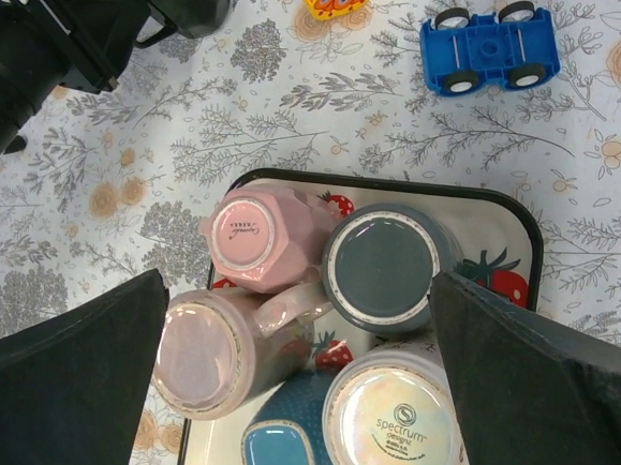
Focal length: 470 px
Compared with the right side of the image, does the left side show more or less of the tray located at (x=492, y=223)?
Answer: less
If a crop mistakenly cut the part of the tray located at (x=492, y=223) out of the photo, which half was removed, right or left?
Answer: right
